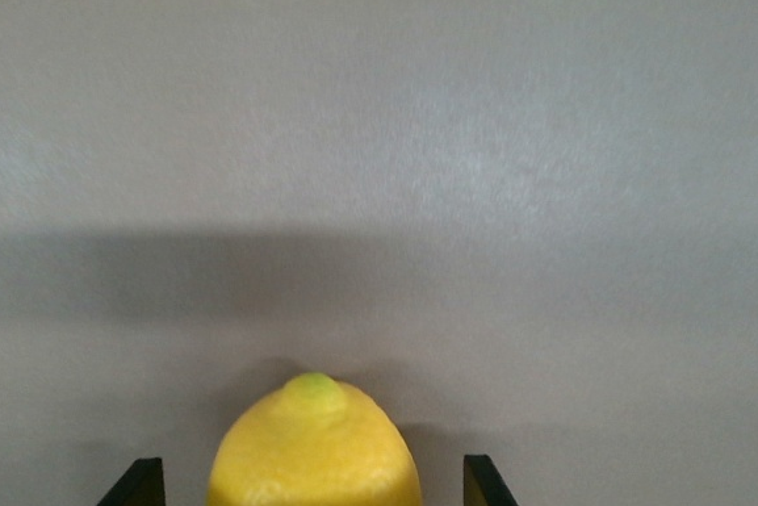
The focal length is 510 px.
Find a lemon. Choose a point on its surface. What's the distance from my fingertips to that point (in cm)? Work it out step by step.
Where the fingertips would meet: at (314, 465), depth ≈ 16.4 cm
Lemon: at (315, 505), depth ≈ 12.8 cm
Forward = object depth - fingertip depth = 12.8 - 16.4 = -3.6 cm
Right of the fingertips ≈ 0.3 cm
Down from the fingertips ≈ -0.3 cm
Straight-line distance = √(forward² + right² + down²) = √((-3.6)² + 0.3² + (-0.3)²) = 3.6 cm
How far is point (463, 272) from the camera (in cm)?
16.3
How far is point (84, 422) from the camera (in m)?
0.17
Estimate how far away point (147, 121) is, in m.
0.16
